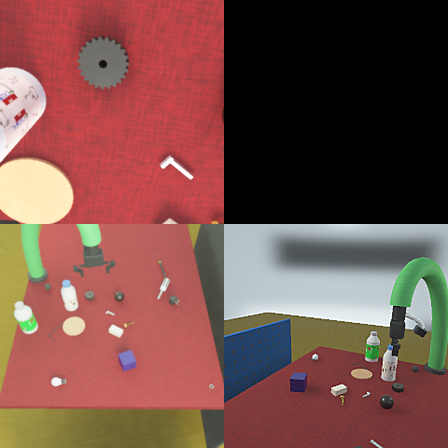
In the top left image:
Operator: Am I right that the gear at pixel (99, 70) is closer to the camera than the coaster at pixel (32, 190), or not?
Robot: Yes.
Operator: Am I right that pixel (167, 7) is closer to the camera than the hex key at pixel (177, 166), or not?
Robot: Yes.
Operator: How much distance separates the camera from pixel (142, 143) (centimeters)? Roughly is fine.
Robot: That's 24 cm.
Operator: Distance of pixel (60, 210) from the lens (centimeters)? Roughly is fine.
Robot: Estimated at 28 cm.
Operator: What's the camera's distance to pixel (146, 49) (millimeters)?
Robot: It's about 212 mm away.
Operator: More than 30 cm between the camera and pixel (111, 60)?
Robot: No.
